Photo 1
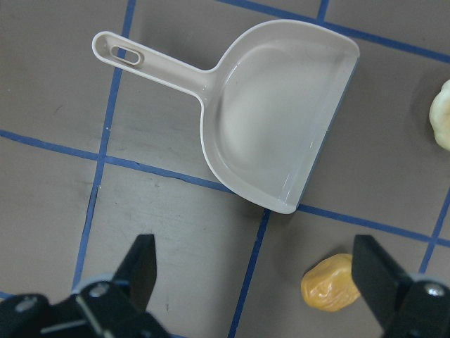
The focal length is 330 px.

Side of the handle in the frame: left.
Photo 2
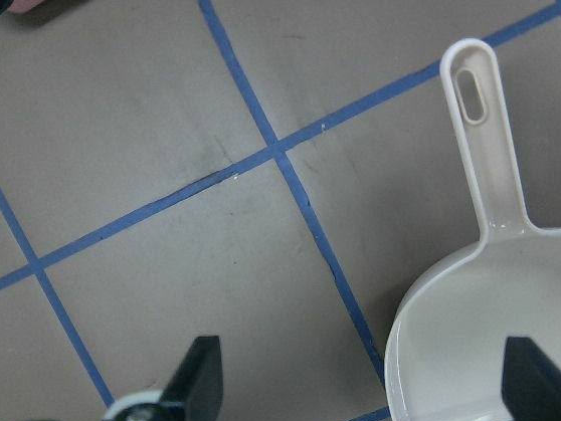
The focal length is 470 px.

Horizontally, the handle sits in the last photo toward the right.
